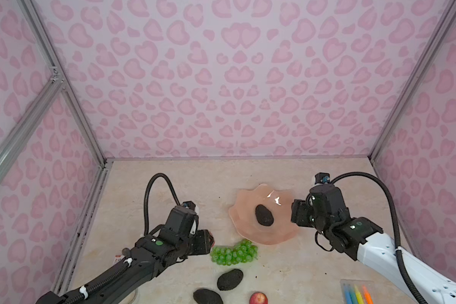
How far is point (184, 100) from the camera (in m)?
1.05
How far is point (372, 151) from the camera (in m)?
1.24
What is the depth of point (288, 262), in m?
0.93
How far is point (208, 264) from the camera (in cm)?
92.7
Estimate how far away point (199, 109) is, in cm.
108.3
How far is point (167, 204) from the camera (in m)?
1.09
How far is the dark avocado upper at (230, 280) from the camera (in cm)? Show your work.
Edge pixels: (217, 286), (242, 273)
Real size ≈ 8.6 cm
Size in pixels = sqrt((242 - 217)^2 + (286 - 273)^2) = 28 px
Focal length ≈ 290 px
Depth = focal length * real size / size in pixels = 290 * 8.6 / 28 = 89.1 cm
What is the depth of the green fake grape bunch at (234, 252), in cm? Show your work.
Edge pixels: (210, 258), (258, 247)
Real size ≈ 15.8 cm
Size in pixels = sqrt((258 - 210)^2 + (258 - 247)^2) = 49 px
Depth = focal length * real size / size in pixels = 290 * 15.8 / 49 = 93.5 cm
